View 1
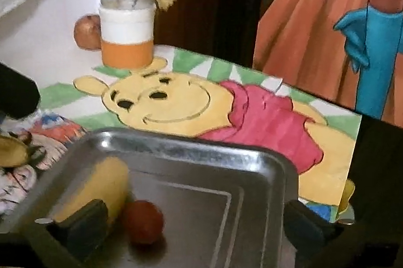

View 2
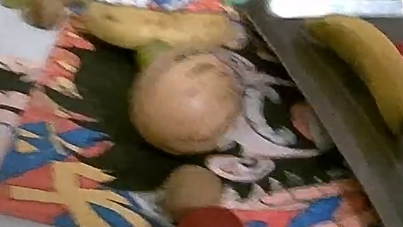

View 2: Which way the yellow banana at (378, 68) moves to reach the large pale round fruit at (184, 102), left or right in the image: left.
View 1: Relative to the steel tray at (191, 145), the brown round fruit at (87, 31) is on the left in the image.
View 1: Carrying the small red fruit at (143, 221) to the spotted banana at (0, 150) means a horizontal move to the left in the frame.
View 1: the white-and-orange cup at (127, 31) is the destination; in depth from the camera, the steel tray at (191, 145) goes farther
